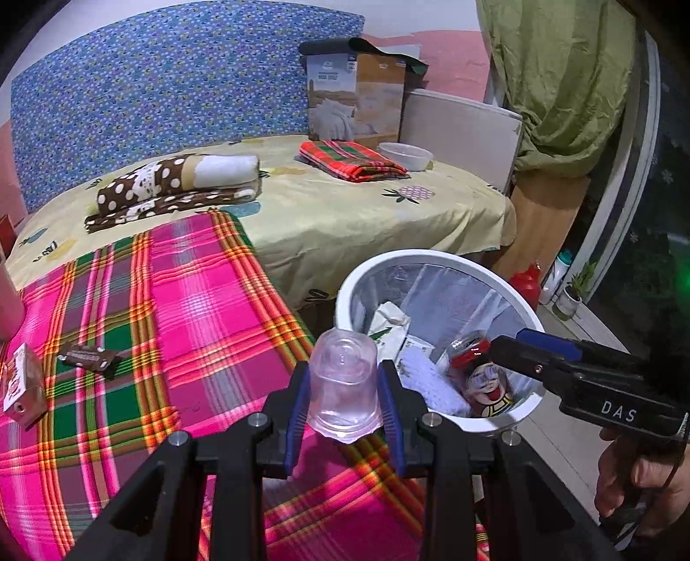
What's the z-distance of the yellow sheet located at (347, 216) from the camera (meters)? 0.587m
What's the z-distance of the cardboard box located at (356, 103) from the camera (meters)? 0.947m
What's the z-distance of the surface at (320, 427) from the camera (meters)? 0.108m
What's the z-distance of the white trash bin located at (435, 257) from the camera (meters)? 0.343m
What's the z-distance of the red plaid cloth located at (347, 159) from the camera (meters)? 0.815m
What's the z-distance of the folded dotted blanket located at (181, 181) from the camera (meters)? 0.541m
